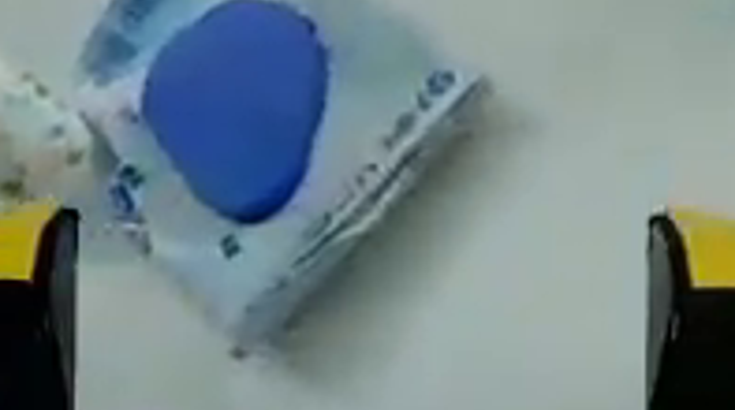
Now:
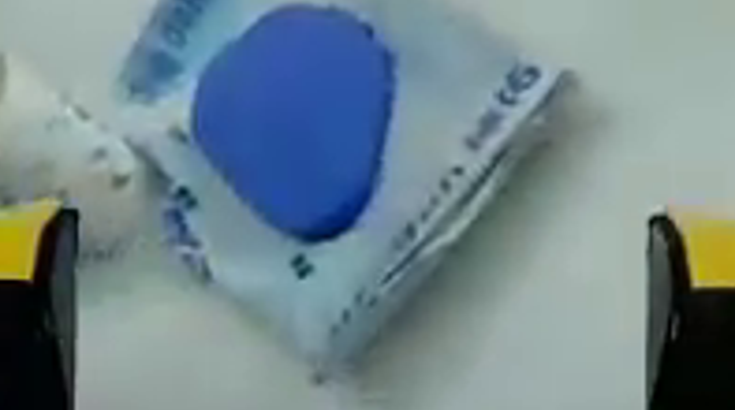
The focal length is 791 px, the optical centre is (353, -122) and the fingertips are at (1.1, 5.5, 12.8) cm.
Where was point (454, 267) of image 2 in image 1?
[366, 255]
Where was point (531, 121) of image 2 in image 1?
[442, 124]
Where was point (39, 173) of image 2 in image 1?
out of view
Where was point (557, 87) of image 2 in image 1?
[470, 93]
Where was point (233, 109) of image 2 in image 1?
[180, 94]
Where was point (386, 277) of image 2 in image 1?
[298, 261]
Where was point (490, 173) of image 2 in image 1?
[400, 172]
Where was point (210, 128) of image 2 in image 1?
[159, 110]
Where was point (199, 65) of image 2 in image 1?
[152, 50]
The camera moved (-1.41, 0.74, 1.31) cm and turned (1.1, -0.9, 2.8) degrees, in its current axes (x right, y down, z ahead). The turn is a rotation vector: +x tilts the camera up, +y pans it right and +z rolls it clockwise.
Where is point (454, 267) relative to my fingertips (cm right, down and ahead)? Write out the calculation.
Same point in image 1: (366, 255)
Lens distortion: too large to triangulate
Estimated depth ~ 19.1 cm
Right of the camera ~ 2.7 cm
Down from the camera ~ 10.4 cm
From the fingertips = (right, down, depth) - fingertips = (2.7, 10.4, 19.1) - (1.1, 5.5, 12.8) = (1.6, 4.9, 6.3) cm
Between the fingers? no
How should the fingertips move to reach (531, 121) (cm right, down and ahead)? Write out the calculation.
Same point in image 1: (442, 124)
Lens distortion: too large to triangulate
Estimated depth ~ 19.0 cm
Right of the camera ~ 4.5 cm
Down from the camera ~ 6.2 cm
From the fingertips = (right, down, depth) - fingertips = (4.5, 6.2, 19.0) - (1.1, 5.5, 12.8) = (3.4, 0.7, 6.2) cm
Between the fingers? no
